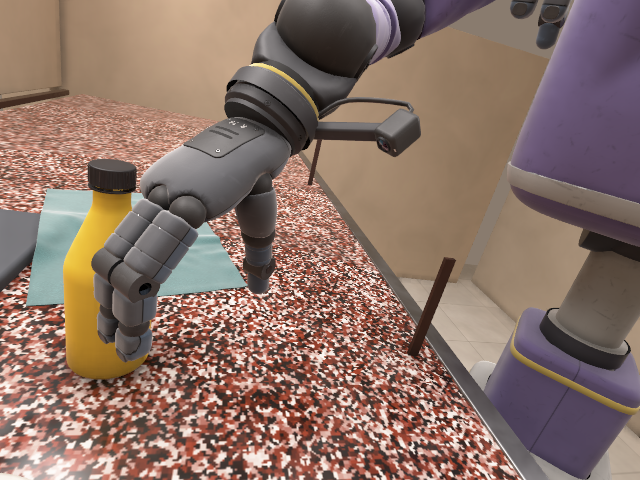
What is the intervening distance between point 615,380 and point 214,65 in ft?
6.714

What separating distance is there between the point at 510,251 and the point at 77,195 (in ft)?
8.744

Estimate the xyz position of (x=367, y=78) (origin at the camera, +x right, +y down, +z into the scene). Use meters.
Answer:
(0.270, -0.917, 2.147)

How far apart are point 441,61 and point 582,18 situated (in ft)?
6.408

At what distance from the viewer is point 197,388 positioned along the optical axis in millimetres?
336

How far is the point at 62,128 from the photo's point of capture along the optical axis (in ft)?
3.397

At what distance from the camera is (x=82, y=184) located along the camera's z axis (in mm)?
705

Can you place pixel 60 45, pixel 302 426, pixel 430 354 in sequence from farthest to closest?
pixel 60 45
pixel 430 354
pixel 302 426

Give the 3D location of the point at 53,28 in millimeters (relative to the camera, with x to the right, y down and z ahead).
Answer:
(-1208, -959, 1715)

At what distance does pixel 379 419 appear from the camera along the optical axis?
0.350m

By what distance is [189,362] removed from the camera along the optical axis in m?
0.362

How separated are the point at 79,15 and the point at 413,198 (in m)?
2.058

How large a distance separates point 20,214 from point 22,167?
0.879 feet

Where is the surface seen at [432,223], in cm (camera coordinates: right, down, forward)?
(78.5, -11.5, 264.1)

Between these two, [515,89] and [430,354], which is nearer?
[430,354]

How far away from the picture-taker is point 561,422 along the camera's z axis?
616mm

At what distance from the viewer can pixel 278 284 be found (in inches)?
20.96

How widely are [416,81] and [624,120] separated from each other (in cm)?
195.9

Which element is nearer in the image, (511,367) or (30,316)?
(30,316)

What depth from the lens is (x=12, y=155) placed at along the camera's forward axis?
0.761m

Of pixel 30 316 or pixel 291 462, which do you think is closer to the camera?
pixel 291 462

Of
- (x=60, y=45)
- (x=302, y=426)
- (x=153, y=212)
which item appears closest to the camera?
(x=153, y=212)

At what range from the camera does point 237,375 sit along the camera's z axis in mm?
360
